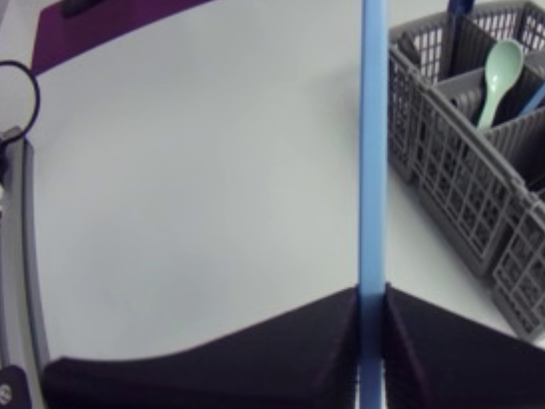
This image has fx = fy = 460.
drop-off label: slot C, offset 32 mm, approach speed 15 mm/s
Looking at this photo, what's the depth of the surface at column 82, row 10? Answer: About 65.7 centimeters
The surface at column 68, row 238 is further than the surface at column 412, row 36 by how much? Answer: About 8.7 centimeters
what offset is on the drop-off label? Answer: 32 mm
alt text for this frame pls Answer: Wrist-camera view of a white surface with a gray utensil basket at the right and a blue bar across the foreground.
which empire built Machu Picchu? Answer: The Inca Empire
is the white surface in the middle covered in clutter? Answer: No, it's bare.
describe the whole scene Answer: A mostly empty white surface fills the middle of the view, with a gray lattice-sided basket holding utensils on the right. A light blue bar runs vertically through the foreground and dark gripper parts cross the bottom. There's a purple area at the top left and a gray metal-looking piece along the left edge.
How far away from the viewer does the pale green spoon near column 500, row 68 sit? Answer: About 26.4 centimeters
